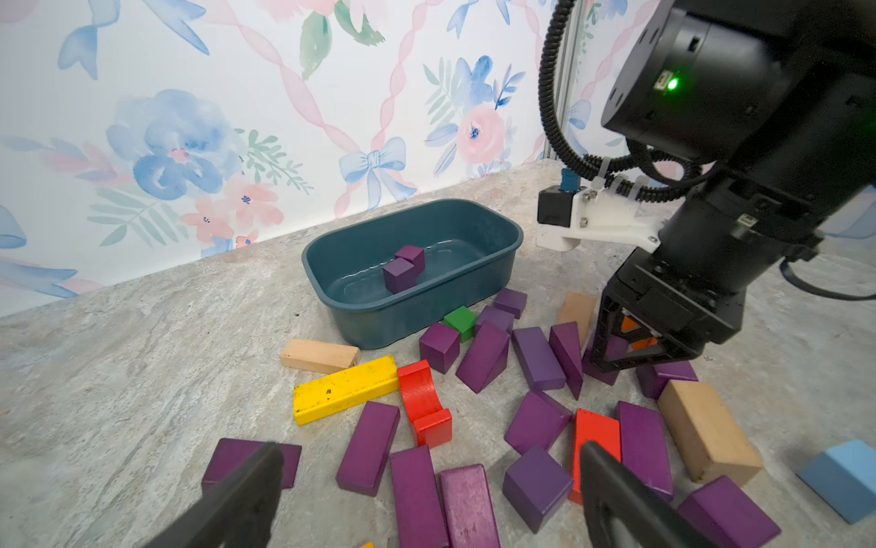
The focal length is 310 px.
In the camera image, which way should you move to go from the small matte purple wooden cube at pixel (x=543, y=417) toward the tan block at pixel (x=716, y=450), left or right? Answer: right
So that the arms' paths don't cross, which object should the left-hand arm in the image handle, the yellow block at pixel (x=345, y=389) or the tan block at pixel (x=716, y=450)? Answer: the yellow block
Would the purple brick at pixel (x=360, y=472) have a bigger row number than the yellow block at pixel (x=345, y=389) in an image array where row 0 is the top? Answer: yes
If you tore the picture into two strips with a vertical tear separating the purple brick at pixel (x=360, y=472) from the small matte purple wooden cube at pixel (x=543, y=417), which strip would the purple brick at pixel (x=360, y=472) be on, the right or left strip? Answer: left
